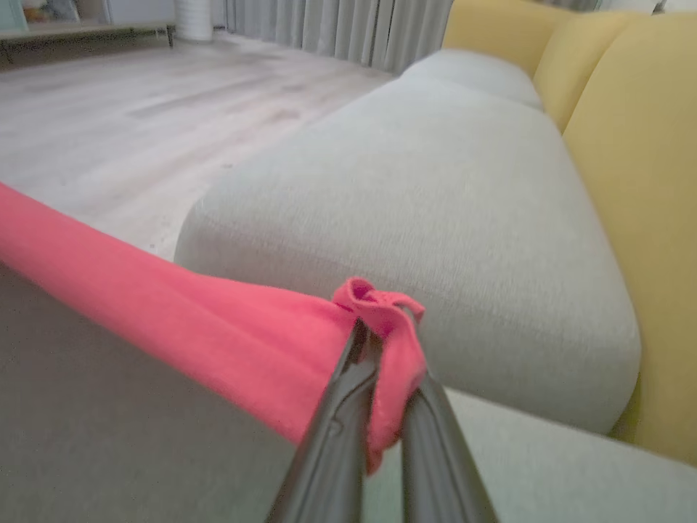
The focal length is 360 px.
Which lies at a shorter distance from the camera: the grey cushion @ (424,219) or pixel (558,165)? grey cushion @ (424,219)
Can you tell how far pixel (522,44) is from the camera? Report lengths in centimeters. 202.8
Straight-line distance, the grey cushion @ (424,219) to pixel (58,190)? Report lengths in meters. 1.058
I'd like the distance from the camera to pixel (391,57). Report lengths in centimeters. 304.8
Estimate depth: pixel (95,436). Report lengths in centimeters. 16.4
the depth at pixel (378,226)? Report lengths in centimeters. 40.2
